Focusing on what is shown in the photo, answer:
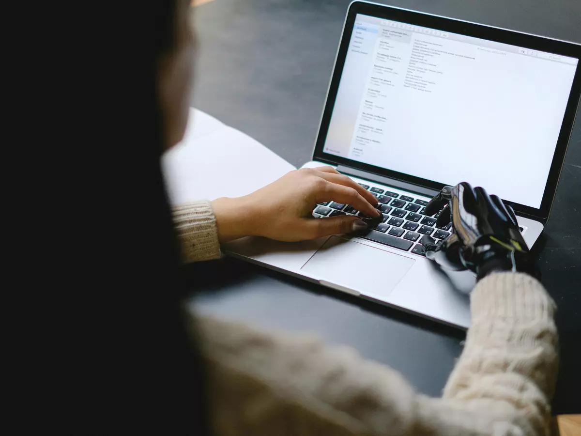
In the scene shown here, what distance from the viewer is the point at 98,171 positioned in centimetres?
25

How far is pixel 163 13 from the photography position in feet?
0.83

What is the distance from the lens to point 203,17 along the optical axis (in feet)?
4.98

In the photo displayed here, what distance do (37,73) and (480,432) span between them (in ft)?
1.39

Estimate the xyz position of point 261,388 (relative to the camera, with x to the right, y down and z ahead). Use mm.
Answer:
(-21, 120, 351)

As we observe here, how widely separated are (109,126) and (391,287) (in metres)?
0.50

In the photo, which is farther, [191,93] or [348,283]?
[348,283]

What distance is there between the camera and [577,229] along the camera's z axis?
813mm

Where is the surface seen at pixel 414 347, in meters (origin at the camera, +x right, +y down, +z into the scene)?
(0.15, 0.16, 0.60)

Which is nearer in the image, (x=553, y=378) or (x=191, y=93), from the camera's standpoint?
(x=191, y=93)

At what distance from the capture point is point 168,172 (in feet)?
1.00

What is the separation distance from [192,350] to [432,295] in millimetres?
407

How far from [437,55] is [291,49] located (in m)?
0.62

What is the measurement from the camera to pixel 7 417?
0.31 m

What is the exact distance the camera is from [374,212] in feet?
2.56

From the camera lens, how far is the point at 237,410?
0.35 m

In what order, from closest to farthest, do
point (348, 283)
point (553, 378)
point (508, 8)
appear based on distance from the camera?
point (553, 378)
point (348, 283)
point (508, 8)

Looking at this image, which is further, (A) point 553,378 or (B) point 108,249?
(A) point 553,378

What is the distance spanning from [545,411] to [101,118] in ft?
1.55

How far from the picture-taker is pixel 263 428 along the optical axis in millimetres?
355

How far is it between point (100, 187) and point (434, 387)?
45 centimetres

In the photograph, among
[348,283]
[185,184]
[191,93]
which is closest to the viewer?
[191,93]

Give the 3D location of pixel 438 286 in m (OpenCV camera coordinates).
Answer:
(0.20, 0.09, 0.67)
